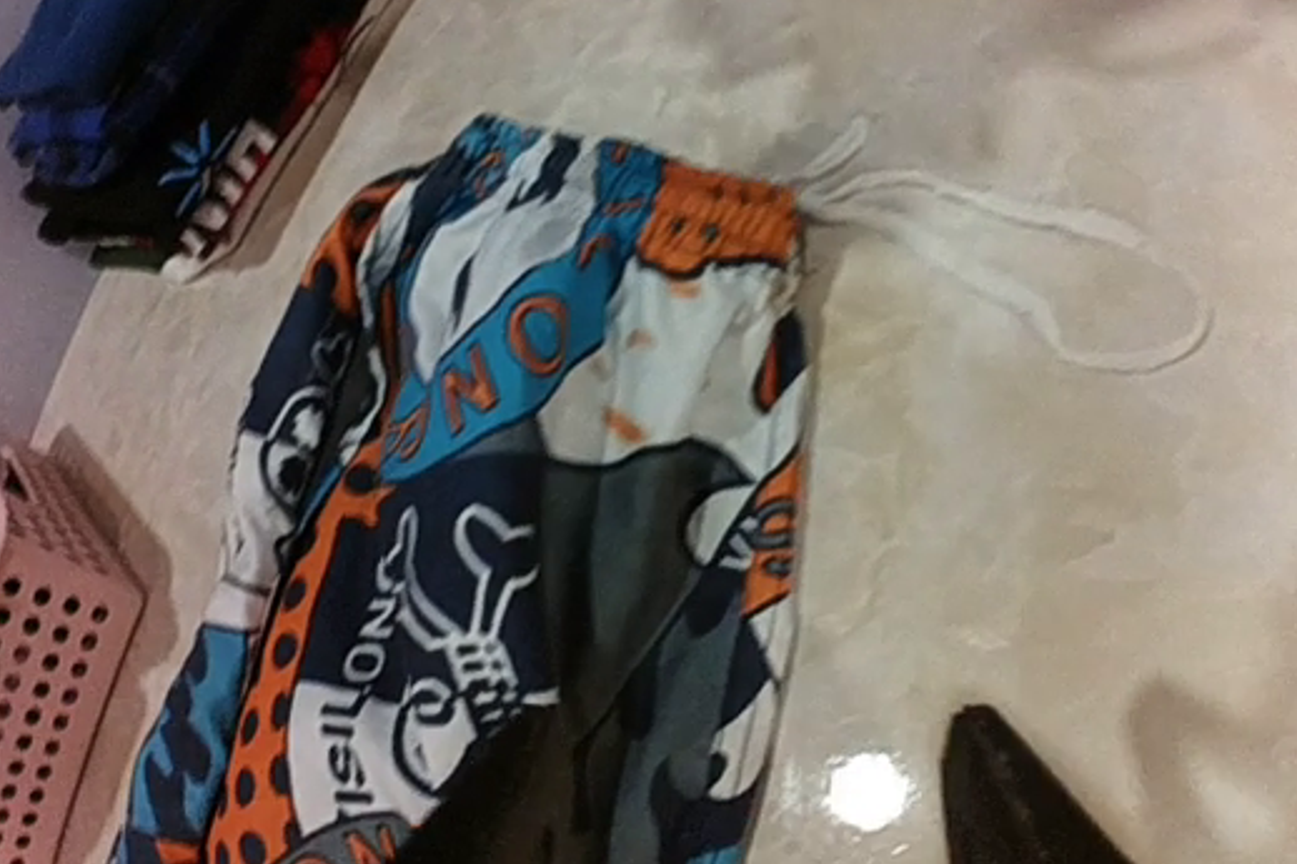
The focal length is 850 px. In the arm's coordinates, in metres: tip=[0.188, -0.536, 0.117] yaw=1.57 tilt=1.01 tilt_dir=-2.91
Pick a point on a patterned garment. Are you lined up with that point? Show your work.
Patterned garment: at (479, 684)
Where the gripper would land if it went straight down: (916, 757)
Gap right in the image ≈ -0.094 m
Gap up in the image ≈ 0.015 m
Image right, in the arm's axes = (cos(yaw), sin(yaw)) = (cos(1.57), sin(1.57)) = (0.001, 1.000)
Image up, in the arm's axes = (-sin(yaw), cos(yaw)) = (-1.000, 0.001)
Move = gap right × image right + gap up × image up = -0.094 × (0.001, 1.000) + 0.015 × (-1.000, 0.001) = (-0.015, -0.094) m
New position = tip + move = (0.188, -0.536) + (-0.015, -0.094) = (0.173, -0.630) m
Length of the move = √((-0.015)² + (-0.094)²) = 0.095 m
Lined up (within 0.02 m)? 0.095 ≥ 0.02, so no
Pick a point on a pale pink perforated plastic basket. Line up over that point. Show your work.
Pale pink perforated plastic basket: at (56, 612)
Where the gripper would land if it went straight down: (916, 757)
Gap right in the image ≈ -0.343 m
Gap up in the image ≈ 0.021 m
Image right, in the arm's axes = (cos(yaw), sin(yaw)) = (cos(1.57), sin(1.57)) = (0.001, 1.000)
Image up, in the arm's axes = (-sin(yaw), cos(yaw)) = (-1.000, 0.001)
Move = gap right × image right + gap up × image up = -0.343 × (0.001, 1.000) + 0.021 × (-1.000, 0.001) = (-0.021, -0.343) m
New position = tip + move = (0.188, -0.536) + (-0.021, -0.343) = (0.167, -0.879) m
Length of the move = √((-0.021)² + (-0.343)²) = 0.344 m
Already lined up (within 0.02 m)? 0.344 ≥ 0.02, so no
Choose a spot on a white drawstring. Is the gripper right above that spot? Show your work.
White drawstring: at (830, 199)
Where the gripper would land if it went straight down: (916, 757)
Gap right in the image ≈ -0.016 m
Gap up in the image ≈ 0.167 m
Image right, in the arm's axes = (cos(yaw), sin(yaw)) = (cos(1.57), sin(1.57)) = (0.001, 1.000)
Image up, in the arm's axes = (-sin(yaw), cos(yaw)) = (-1.000, 0.001)
Move = gap right × image right + gap up × image up = -0.016 × (0.001, 1.000) + 0.167 × (-1.000, 0.001) = (-0.167, -0.016) m
New position = tip + move = (0.188, -0.536) + (-0.167, -0.016) = (0.021, -0.552) m
Length of the move = √((-0.167)² + (-0.016)²) = 0.168 m
Lined up (within 0.02 m)? 0.168 ≥ 0.02, so no
